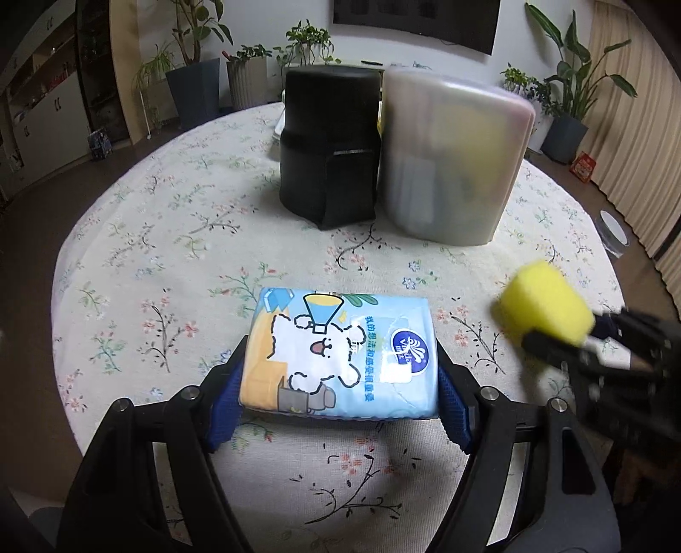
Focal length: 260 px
Quick one: depth of the spot at pixel (501, 329)? Measure in cm. No need to be exact. Format: JSON -> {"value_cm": 15}
Estimate the distance between the camera and the spot at pixel (311, 69). Measure in cm. No need to be exact. Format: JSON -> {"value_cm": 14}
Along the viewing direction, how far away is the spot at pixel (347, 157)? Measure in cm. No need to be exact. Format: JSON -> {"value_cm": 17}
Between the spot at pixel (332, 102) and the spot at pixel (247, 201), which is at greater depth? Format: JSON -> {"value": "spot at pixel (247, 201)"}
Range to the spot at pixel (512, 228)? Measure in cm. No need to be exact. Format: JSON -> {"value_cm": 22}
